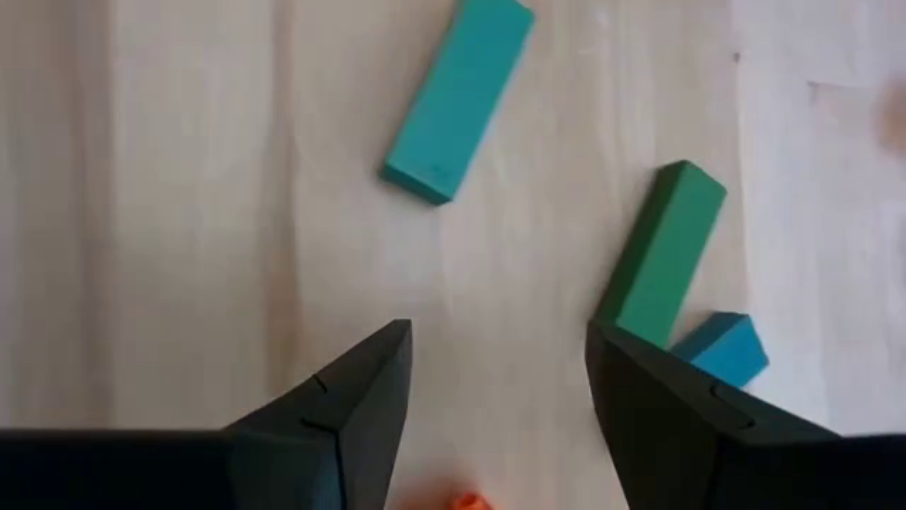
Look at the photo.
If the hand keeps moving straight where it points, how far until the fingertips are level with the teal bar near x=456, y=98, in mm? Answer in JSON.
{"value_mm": 57}
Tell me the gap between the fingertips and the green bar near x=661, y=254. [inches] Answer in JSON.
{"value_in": 3.6}
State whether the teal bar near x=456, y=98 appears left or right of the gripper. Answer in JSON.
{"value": "left"}
